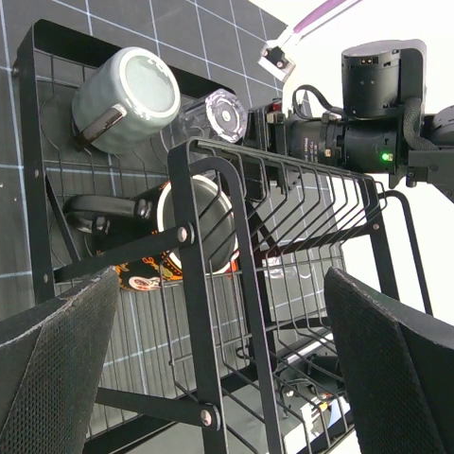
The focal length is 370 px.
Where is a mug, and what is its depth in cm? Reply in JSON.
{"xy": [128, 99], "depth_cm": 35.0}
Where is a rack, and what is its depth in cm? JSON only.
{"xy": [201, 358], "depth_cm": 19.6}
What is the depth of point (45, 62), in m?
0.42
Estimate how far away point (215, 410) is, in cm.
18.7
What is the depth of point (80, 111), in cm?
38.7
